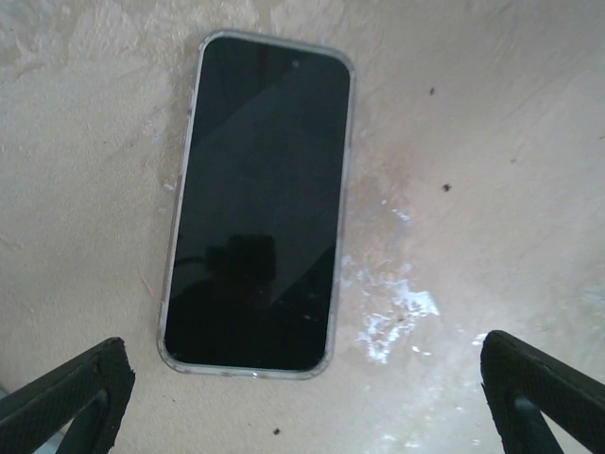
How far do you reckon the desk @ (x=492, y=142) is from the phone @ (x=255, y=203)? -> That's roughly 13.7 centimetres.
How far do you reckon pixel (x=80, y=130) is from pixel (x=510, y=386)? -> That's roughly 18.5 centimetres.
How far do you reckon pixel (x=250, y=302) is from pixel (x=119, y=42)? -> That's roughly 13.6 centimetres.
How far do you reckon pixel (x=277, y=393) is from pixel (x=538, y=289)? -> That's roughly 14.8 centimetres.
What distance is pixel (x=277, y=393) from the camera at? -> That's 16.6 centimetres.
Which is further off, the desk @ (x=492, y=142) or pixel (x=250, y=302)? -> My answer is the desk @ (x=492, y=142).
